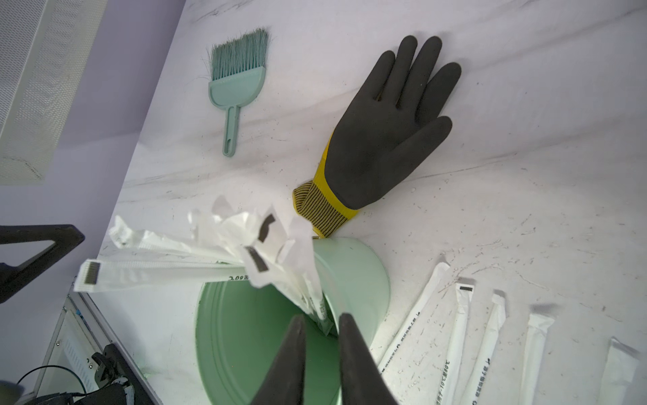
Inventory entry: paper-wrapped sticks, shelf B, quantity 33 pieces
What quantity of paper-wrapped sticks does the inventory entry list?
The entry lists 33 pieces.

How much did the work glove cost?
I can't tell the glove's price from the photo.

depth from camera for the point at (x=336, y=348)
Roughly is fine.
8 inches

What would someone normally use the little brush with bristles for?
Sweeping up dust and crumbs

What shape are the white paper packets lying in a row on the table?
They are long, narrow strips.

